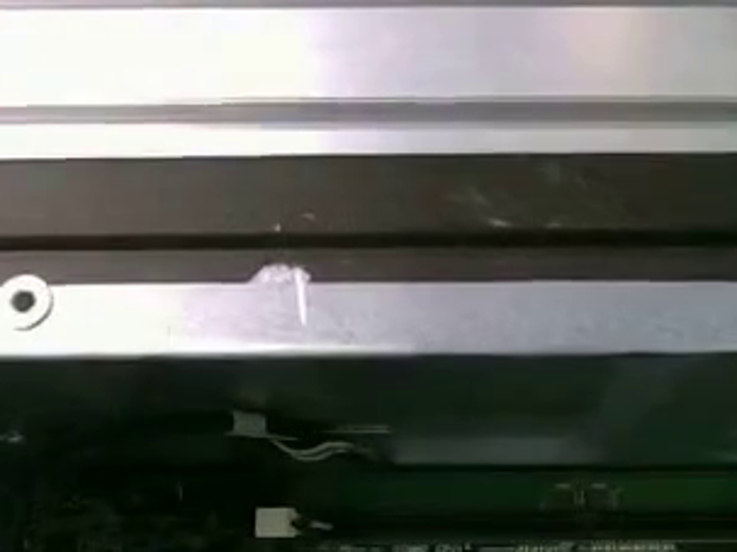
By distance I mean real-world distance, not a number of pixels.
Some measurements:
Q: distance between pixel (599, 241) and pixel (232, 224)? 33mm
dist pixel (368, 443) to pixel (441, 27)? 132mm
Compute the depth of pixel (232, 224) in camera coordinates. 90mm
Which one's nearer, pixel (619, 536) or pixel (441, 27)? pixel (619, 536)
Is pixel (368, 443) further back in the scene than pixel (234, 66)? no
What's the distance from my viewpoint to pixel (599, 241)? 86mm
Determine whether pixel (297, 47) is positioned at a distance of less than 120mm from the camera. no
